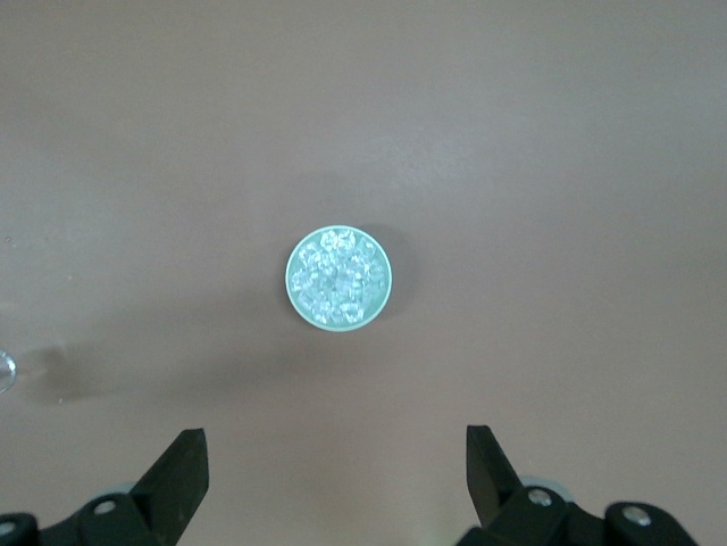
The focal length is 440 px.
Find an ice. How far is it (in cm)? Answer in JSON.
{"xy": [337, 278], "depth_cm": 57.6}
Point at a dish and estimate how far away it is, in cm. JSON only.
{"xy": [292, 298], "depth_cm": 56.4}
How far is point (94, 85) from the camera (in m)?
0.568
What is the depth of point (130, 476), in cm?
64.1
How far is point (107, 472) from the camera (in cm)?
63.9
